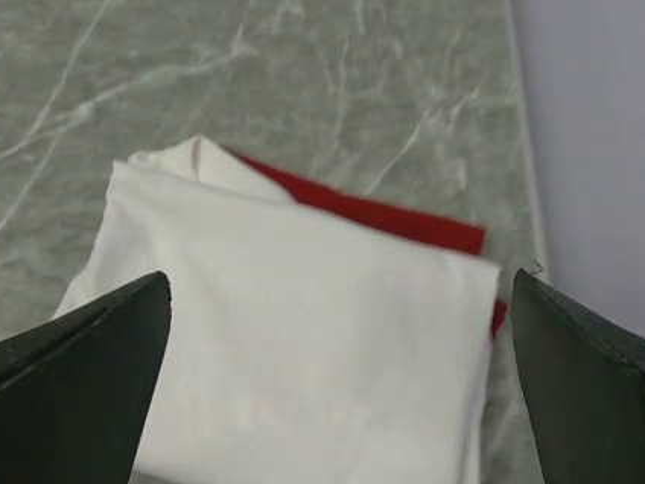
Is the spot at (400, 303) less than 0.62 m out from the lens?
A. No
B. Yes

B

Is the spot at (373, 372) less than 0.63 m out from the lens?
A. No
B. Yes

B

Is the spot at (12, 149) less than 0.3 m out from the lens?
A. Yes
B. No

B

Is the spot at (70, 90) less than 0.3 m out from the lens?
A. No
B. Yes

A

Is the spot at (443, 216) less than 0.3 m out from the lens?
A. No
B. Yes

A

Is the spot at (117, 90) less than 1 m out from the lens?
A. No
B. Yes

B

